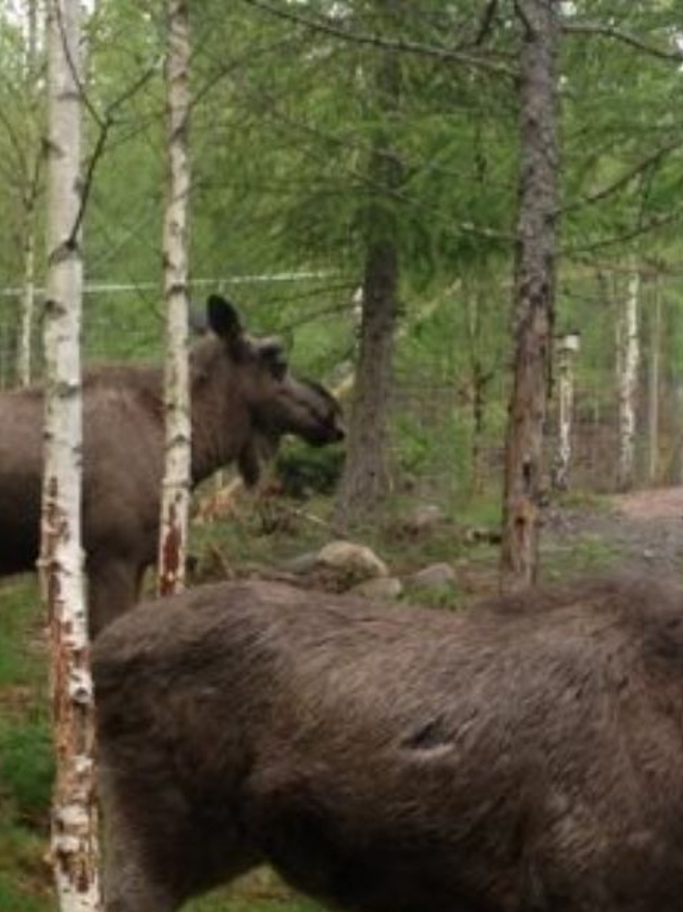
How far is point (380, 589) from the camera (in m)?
12.46
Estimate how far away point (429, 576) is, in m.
13.04
